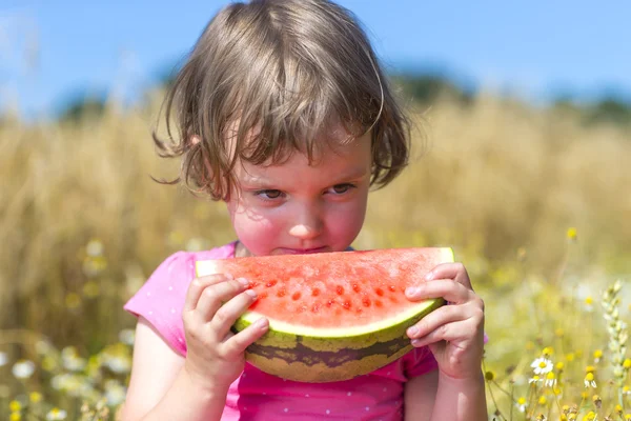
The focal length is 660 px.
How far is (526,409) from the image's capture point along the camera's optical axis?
220 centimetres

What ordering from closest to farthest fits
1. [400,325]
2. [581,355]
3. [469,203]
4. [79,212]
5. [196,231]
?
[400,325], [581,355], [79,212], [196,231], [469,203]

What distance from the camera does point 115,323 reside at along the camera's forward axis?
4352 mm

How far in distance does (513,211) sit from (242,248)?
18.4 feet

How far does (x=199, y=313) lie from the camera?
163 cm

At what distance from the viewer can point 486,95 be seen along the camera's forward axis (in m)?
9.36

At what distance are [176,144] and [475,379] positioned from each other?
4.69 ft

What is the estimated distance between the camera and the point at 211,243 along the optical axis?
16.8 ft

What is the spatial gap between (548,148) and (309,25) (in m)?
7.87

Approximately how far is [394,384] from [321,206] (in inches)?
24.2

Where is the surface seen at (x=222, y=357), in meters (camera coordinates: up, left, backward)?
(-0.36, 0.23, -1.64)

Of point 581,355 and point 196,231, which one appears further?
point 196,231

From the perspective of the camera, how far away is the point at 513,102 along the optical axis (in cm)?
989

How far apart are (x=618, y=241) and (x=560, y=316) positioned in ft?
19.7

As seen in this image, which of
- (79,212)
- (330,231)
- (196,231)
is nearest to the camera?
(330,231)

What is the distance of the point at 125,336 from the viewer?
158 inches

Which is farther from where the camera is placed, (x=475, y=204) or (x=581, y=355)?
(x=475, y=204)

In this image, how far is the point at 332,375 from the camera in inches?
65.8

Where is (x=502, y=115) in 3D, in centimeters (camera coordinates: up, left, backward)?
(129, -253, -898)

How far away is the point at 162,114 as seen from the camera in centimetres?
582

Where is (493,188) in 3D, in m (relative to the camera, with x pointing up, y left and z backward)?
(0.23, -1.93, -7.15)

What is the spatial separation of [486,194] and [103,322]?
4.34 meters

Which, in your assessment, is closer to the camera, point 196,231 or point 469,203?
point 196,231
